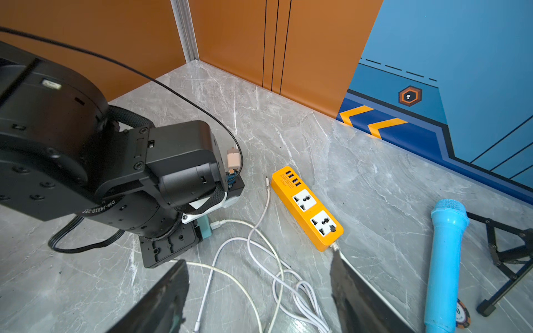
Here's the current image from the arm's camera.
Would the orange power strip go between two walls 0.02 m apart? no
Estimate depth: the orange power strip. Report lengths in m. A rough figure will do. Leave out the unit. 0.32
